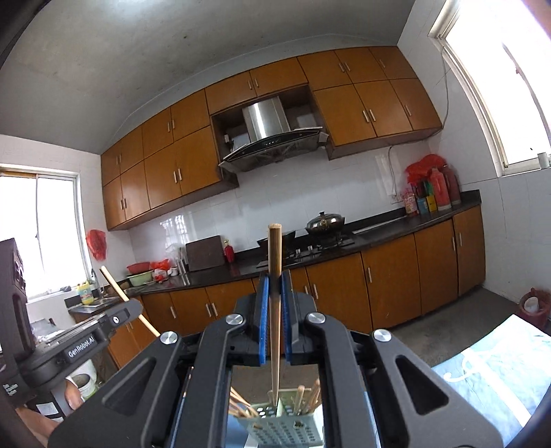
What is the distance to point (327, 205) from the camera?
1.852 m

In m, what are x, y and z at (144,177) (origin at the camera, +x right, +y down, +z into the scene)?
(-1.270, -0.451, 1.761)

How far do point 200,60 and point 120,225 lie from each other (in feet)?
6.309

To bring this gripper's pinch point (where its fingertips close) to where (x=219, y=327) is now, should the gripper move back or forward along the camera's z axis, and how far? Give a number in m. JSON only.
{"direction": "back", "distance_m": 0.057}

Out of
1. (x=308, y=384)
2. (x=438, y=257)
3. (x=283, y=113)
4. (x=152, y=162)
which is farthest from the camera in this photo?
(x=152, y=162)

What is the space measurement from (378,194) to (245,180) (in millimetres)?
1248

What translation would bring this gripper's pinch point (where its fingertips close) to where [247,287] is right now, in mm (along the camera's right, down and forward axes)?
(-194, 401, 1278)

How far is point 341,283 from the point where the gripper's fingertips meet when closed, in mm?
1305

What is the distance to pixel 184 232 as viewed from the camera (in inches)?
83.19

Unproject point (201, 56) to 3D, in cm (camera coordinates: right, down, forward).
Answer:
(-69.0, -158.2, 145.2)

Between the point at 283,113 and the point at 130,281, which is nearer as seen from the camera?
the point at 283,113

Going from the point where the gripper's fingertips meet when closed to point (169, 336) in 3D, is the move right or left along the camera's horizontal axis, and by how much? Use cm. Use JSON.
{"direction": "left", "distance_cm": 4.1}

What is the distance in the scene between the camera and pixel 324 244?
1534 mm

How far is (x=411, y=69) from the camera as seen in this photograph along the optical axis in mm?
1303

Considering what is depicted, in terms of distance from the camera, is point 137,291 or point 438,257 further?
point 137,291

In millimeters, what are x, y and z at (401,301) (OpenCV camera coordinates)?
(893, 546, 1240)

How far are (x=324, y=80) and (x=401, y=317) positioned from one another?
196.1 cm

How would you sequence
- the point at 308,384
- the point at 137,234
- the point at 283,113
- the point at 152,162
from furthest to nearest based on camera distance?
1. the point at 137,234
2. the point at 152,162
3. the point at 283,113
4. the point at 308,384

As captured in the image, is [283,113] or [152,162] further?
[152,162]

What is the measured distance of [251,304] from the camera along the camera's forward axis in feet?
0.305

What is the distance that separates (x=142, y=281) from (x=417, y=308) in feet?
8.377

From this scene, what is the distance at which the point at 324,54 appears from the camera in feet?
4.709

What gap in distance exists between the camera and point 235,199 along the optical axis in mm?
2000

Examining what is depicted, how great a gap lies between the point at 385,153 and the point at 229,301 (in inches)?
73.41

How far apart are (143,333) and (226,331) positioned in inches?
80.08

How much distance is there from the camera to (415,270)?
1.214m

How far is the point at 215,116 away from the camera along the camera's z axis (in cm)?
166.1
